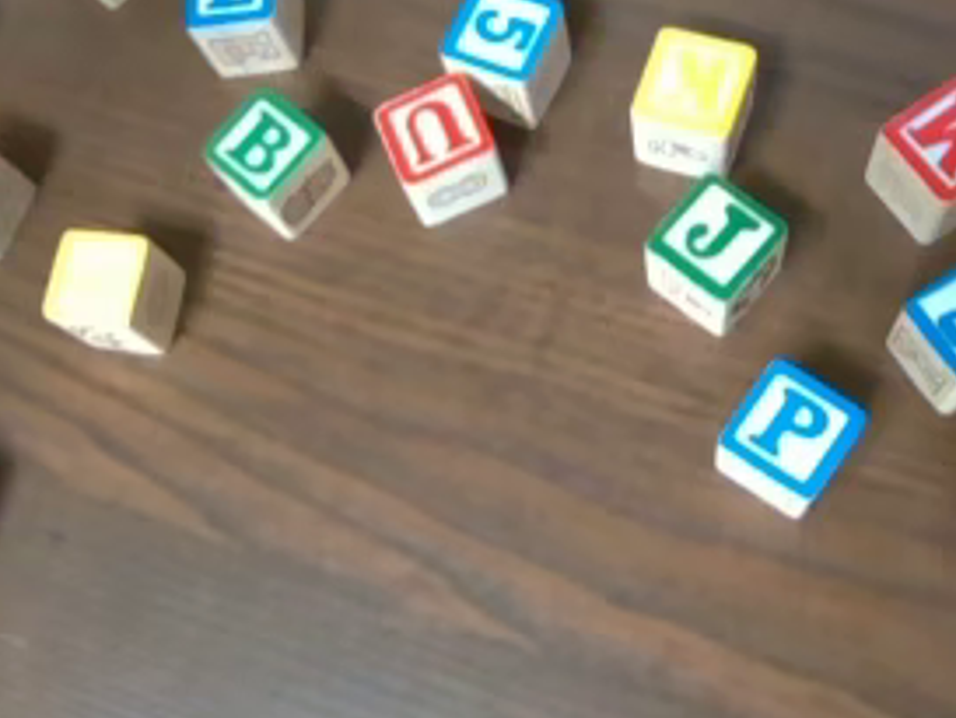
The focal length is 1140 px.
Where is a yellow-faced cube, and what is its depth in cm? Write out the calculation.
Position in the image: (698, 78)
Opposite edges: (676, 168), (709, 36)
Span in the image = sqrt((709 - 676)^2 + (168 - 36)^2) = 136 px
True span: about 3.9 cm
Depth = focal length * true span / span in the image = 1140 * 3.9 / 136 = 32.7 cm
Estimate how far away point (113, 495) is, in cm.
37.2
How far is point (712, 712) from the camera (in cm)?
32.6
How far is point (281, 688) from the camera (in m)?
0.349
